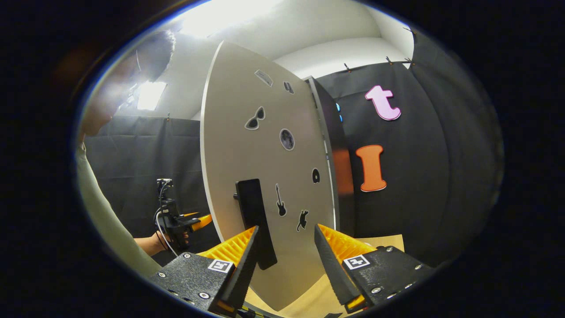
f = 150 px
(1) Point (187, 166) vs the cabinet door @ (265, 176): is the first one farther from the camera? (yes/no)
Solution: yes
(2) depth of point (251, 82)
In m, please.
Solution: 0.227 m from the camera.
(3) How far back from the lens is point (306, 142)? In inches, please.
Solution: Estimated at 14.2 in.
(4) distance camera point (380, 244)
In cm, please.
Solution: That's 60.6 cm.
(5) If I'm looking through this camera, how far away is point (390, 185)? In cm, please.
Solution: It's about 70.7 cm away.
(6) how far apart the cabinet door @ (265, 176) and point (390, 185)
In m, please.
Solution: That's roughly 0.874 m.
